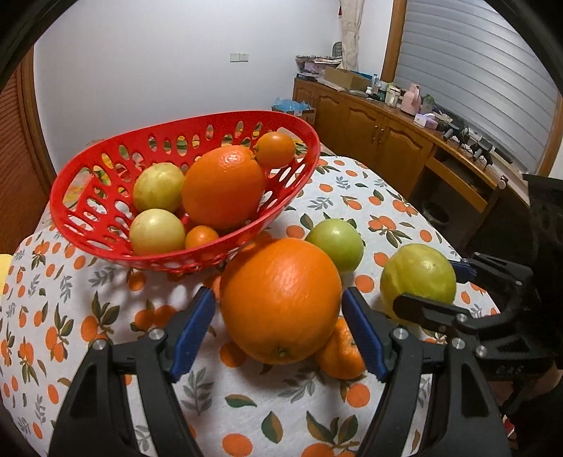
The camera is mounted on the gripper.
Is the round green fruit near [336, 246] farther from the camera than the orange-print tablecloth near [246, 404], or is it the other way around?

The round green fruit.

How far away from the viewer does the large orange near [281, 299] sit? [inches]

About 3.9 inches.

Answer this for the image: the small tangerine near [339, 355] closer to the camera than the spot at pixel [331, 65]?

Yep.

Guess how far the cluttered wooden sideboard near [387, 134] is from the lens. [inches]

About 45.5 inches.

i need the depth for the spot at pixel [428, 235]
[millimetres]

About 255 millimetres.

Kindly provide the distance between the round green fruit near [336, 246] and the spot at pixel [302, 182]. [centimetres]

About 6.3 centimetres.

